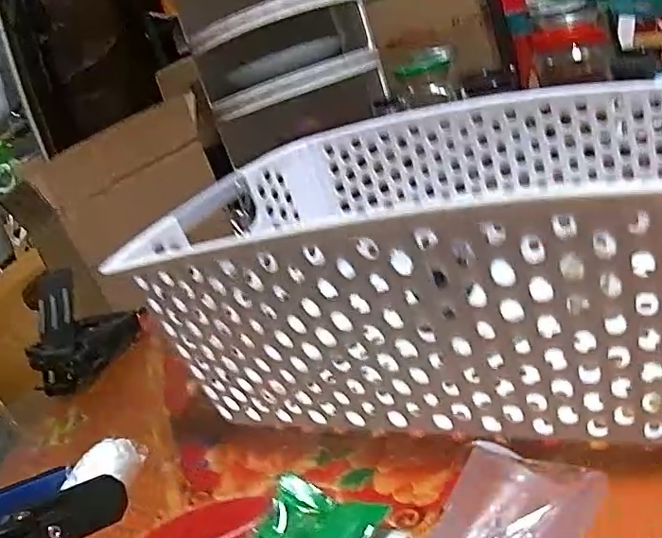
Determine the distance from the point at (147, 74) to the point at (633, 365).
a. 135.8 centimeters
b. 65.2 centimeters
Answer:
a
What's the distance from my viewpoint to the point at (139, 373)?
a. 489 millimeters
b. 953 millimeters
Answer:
a
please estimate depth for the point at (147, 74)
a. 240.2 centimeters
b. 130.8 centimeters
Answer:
b
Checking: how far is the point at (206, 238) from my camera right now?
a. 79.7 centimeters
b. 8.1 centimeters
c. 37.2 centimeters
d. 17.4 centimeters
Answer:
c
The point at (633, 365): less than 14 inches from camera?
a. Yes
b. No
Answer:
a
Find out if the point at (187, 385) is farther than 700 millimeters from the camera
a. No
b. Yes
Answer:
a
